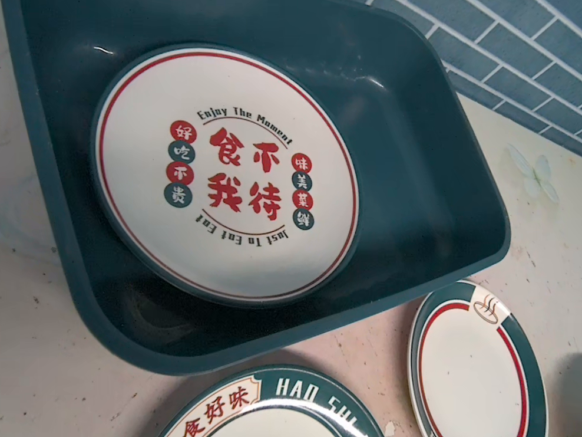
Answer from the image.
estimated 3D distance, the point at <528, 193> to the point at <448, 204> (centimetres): 22.0
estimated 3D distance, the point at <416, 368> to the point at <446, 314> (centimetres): 6.7
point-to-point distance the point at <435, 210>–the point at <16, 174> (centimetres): 34.7
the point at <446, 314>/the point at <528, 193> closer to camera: point at <446, 314>
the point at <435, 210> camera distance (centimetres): 40.7
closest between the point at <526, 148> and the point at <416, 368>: point at <416, 368>
